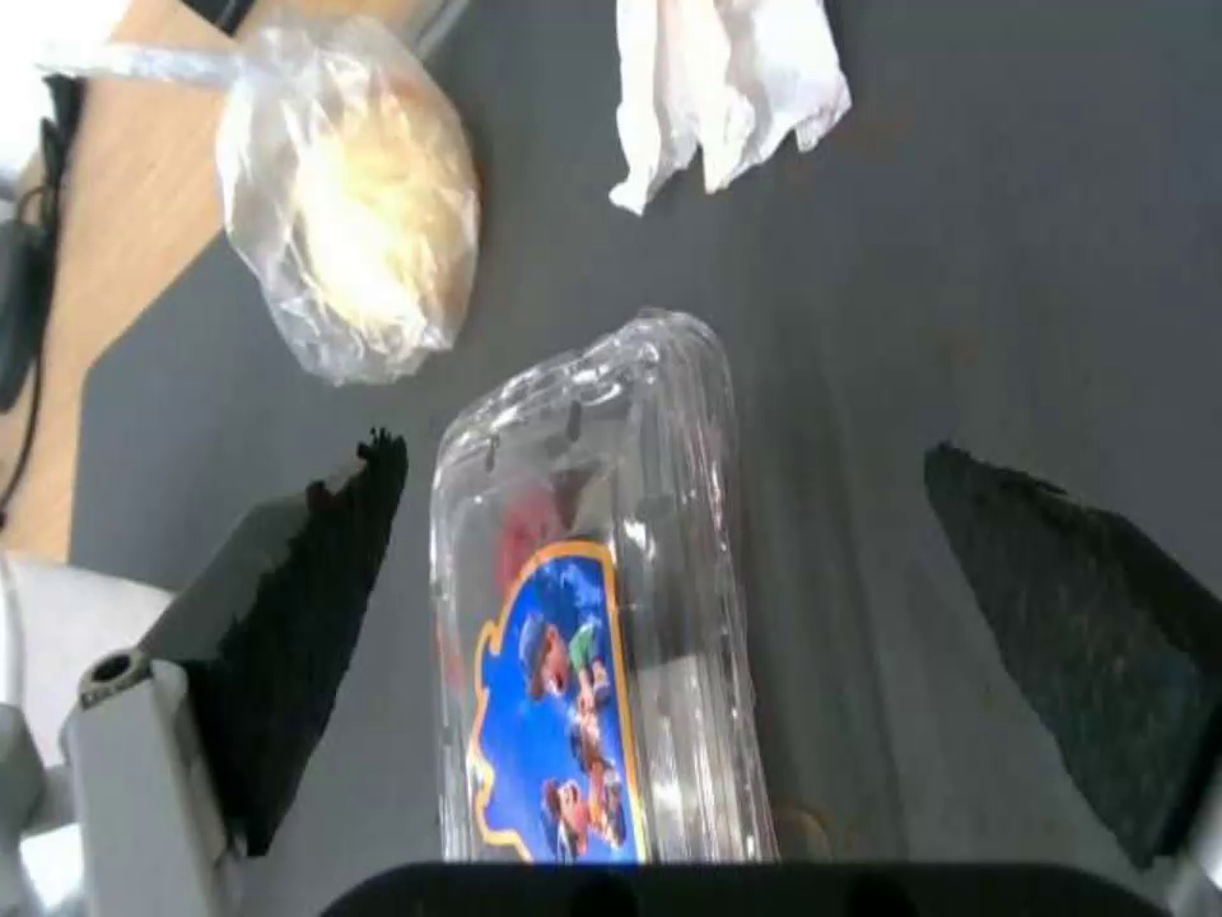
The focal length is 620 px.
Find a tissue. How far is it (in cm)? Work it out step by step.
Pixel: (727, 91)
Opposite edges: (618, 107), (849, 107)
Size in the image = 849 - 618 = 231 px
Physical size: about 6.7 cm
Depth = focal length * physical size / size in the image = 620 * 6.7 / 231 = 18.0 cm
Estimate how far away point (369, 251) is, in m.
0.223
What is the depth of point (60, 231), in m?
0.598
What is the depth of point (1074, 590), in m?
0.084
